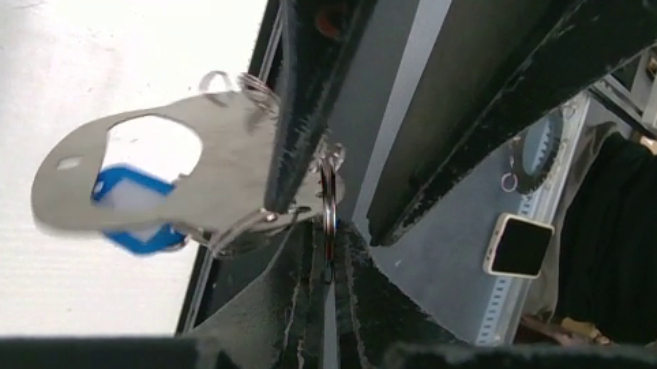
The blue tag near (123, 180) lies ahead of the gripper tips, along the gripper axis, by 0.9 inches.
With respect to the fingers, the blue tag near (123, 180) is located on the left.
